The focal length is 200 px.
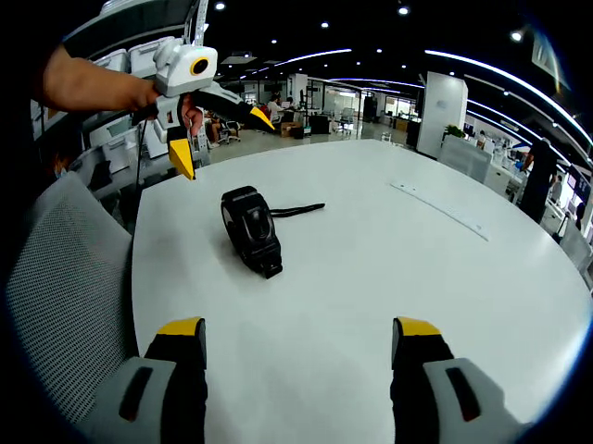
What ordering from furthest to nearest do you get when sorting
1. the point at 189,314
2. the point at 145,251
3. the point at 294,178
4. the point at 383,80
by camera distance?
the point at 383,80, the point at 294,178, the point at 145,251, the point at 189,314

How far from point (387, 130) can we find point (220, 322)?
610.2cm

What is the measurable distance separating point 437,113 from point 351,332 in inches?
223.73

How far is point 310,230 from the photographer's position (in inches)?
11.55

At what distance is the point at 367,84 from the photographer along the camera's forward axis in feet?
15.32

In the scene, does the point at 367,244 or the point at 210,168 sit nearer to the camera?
the point at 367,244

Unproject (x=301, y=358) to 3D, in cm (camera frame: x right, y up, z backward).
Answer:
(0.2, -11.4, -14.5)

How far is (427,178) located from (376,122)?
227.98 inches

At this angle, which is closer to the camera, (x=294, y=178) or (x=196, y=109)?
(x=196, y=109)

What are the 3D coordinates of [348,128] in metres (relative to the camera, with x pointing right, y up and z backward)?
(1.380, 2.820, -4.829)

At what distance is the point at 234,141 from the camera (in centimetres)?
397.2

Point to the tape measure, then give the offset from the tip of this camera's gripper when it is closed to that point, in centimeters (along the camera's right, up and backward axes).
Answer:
[249, 228], offset (-5.5, 6.3, -7.2)

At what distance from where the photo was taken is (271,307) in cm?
18.9

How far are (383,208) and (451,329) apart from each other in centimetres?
25.6

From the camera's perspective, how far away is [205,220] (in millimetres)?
313

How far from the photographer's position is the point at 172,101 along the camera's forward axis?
6.46 inches

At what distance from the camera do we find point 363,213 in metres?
0.34

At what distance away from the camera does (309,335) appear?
0.17m
